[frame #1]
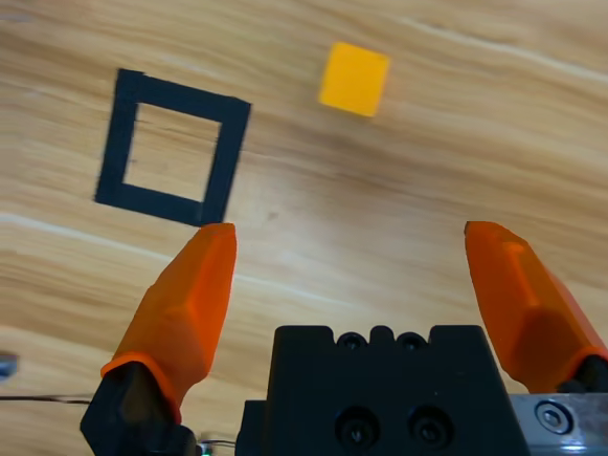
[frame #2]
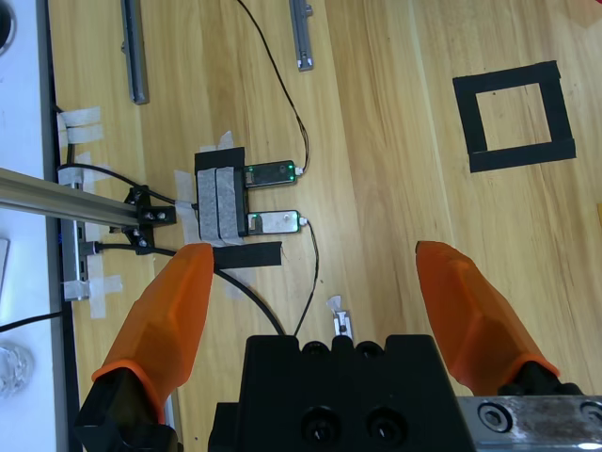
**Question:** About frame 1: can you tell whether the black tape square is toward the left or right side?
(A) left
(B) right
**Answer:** A

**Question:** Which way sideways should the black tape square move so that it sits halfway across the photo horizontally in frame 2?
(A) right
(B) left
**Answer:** B

